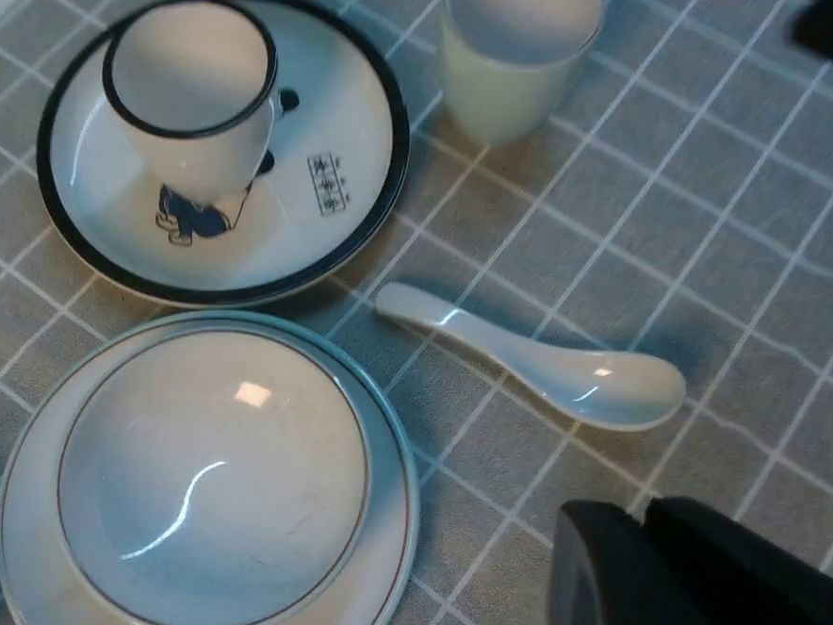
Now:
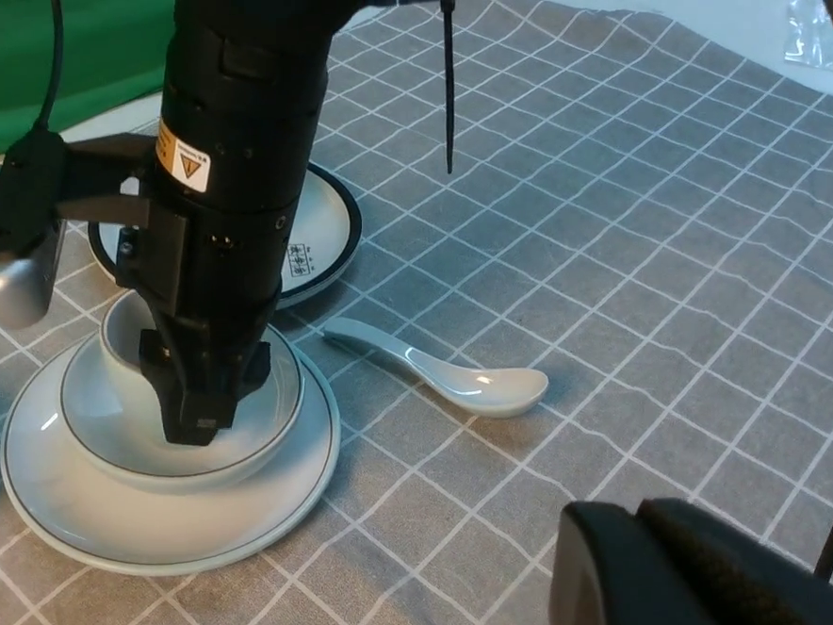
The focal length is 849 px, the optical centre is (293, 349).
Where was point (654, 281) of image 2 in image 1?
[803, 150]
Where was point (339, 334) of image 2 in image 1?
[397, 314]
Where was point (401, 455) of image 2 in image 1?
[494, 493]
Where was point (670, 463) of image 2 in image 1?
[827, 460]
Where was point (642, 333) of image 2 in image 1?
[788, 248]
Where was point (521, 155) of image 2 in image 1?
out of view
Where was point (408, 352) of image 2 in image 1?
[489, 334]
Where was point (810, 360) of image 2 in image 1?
out of view
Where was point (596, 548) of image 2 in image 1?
on the gripper
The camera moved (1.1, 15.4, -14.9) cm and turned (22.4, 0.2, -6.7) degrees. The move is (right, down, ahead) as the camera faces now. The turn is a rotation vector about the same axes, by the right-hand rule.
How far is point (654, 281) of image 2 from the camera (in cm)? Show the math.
Same point in image 1: (803, 150)
Lens distortion: small
Corrected for the turn = (803, 150) rotated by (-22.4, -0.2, 6.7) degrees = (799, 547)
Parallax in y = 547 - 281 = 266 px
Pixels from centre = 547 - 349 = 198 px
Depth = (focal length * move down - pixels from centre * move ahead) / parallax = (849 * 15.4 - 198 * (-14.9)) / 266 = (13074.6 - (-2950.2)) / 266 = 16024.8 / 266 = 60.2 cm
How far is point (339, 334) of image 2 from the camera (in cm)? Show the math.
Same point in image 1: (397, 314)
Lens distortion: small
Corrected for the turn = (397, 314) rotated by (-22.4, -0.2, 6.7) degrees = (384, 671)
Parallax in y = 671 - 334 = 337 px
Pixels from centre = 671 - 349 = 322 px
Depth = (focal length * move down - pixels from centre * move ahead) / parallax = (849 * 15.4 - 322 * (-14.9)) / 337 = (13074.6 - (-4797.8)) / 337 = 17872.4 / 337 = 53.0 cm
